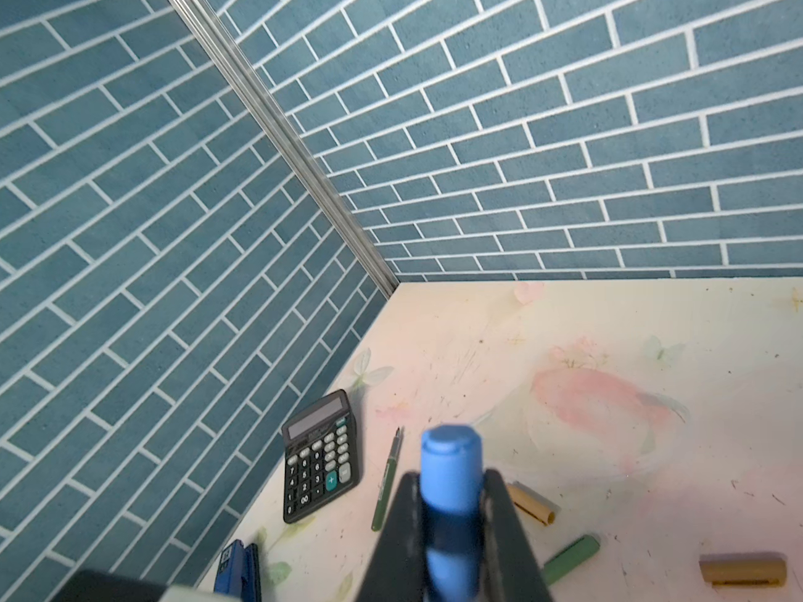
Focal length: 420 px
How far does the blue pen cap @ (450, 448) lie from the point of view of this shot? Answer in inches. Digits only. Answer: 3.2
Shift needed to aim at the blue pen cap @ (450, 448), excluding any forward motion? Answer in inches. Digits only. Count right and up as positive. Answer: 0.1, 0.8
